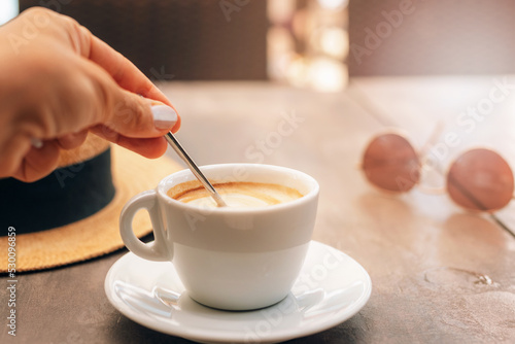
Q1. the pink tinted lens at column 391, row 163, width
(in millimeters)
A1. About 49 millimeters.

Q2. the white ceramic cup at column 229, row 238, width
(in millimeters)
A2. About 79 millimeters.

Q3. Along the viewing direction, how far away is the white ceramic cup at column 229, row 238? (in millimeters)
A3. The white ceramic cup at column 229, row 238 sits about 471 millimeters away.

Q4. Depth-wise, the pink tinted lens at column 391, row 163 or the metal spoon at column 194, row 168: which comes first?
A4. Should be the metal spoon.

